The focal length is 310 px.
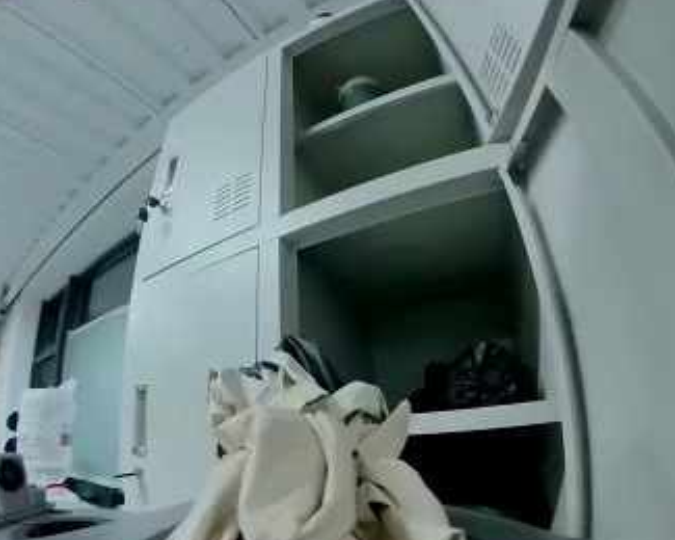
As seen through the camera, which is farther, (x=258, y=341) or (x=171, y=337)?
(x=171, y=337)

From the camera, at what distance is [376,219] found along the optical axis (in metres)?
0.334

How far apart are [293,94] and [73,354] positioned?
306.9 centimetres

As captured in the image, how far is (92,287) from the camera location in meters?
2.510

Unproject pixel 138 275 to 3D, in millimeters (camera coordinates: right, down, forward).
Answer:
(-349, -3, 498)

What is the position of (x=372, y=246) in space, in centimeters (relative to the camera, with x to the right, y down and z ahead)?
(4.5, -3.1, 40.6)

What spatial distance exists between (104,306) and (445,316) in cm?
271.5

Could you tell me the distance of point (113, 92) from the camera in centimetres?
144.4

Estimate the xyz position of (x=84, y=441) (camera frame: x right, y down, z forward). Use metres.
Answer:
(-2.055, 1.274, 1.813)

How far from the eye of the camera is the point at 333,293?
0.495m

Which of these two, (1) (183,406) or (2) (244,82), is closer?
(1) (183,406)

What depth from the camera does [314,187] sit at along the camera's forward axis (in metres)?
0.499

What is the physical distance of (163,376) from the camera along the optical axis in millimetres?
376

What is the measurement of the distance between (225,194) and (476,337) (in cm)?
50.9

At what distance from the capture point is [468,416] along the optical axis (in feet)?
0.825

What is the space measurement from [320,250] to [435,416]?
24.2 cm

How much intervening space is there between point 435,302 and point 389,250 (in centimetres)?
25.8

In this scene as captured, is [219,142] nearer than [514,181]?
No

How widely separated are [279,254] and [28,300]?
422.5 cm

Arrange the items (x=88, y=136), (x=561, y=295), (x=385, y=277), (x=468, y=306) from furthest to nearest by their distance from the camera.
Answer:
(x=88, y=136) > (x=468, y=306) > (x=385, y=277) > (x=561, y=295)

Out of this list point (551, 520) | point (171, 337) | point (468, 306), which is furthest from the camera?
point (468, 306)

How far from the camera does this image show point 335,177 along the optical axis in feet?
1.834

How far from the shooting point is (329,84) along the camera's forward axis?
603 mm
